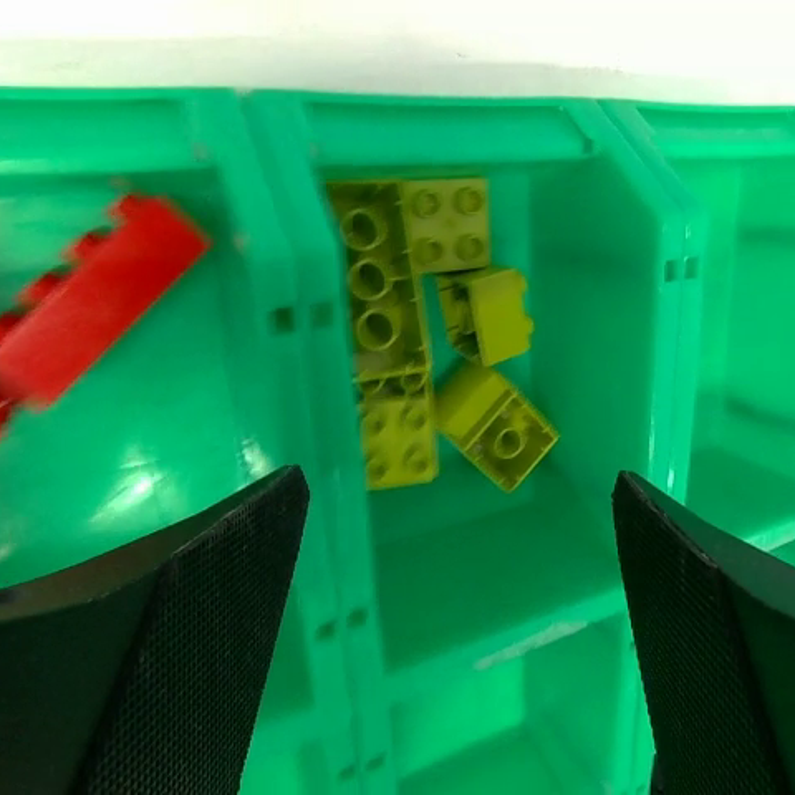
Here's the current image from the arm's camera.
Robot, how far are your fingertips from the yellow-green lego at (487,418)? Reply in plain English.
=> About 102mm from the yellow-green lego at (487,418).
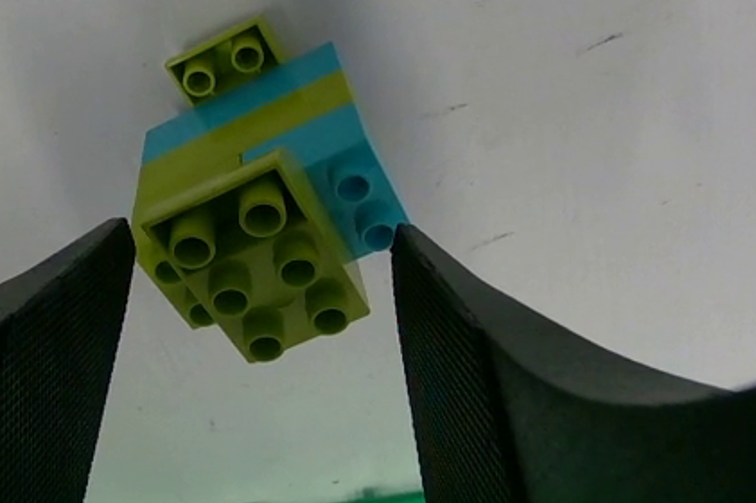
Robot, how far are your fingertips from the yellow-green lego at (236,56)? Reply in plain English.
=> About 84mm from the yellow-green lego at (236,56).
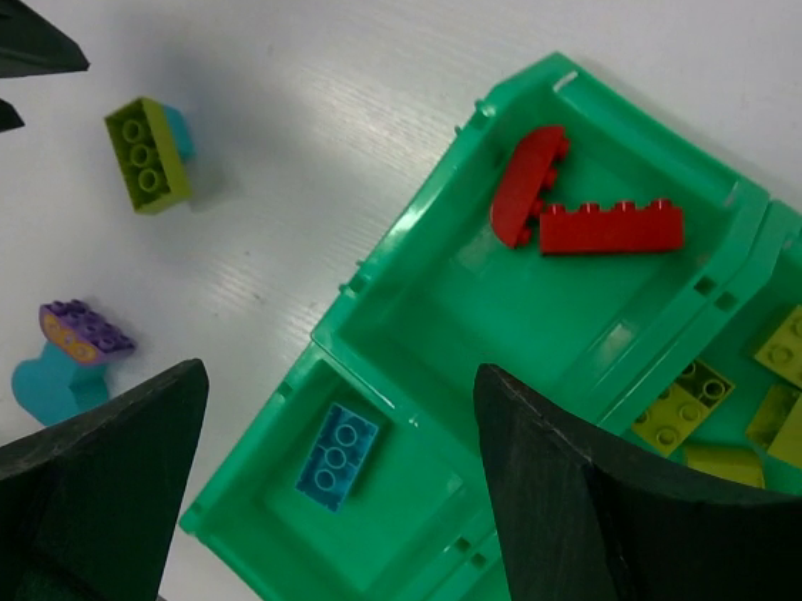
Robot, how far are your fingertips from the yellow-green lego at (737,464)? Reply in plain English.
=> About 229mm from the yellow-green lego at (737,464).
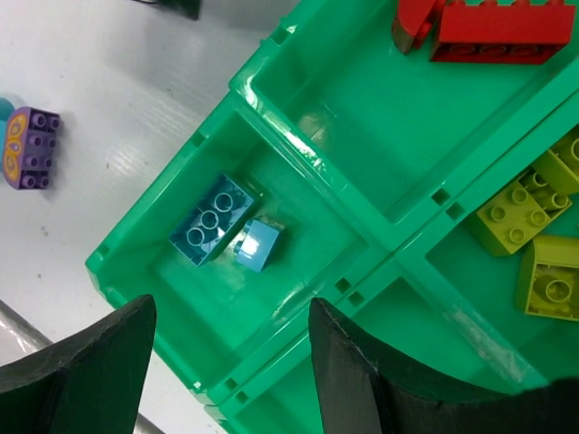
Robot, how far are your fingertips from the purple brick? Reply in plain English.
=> About 251mm from the purple brick.
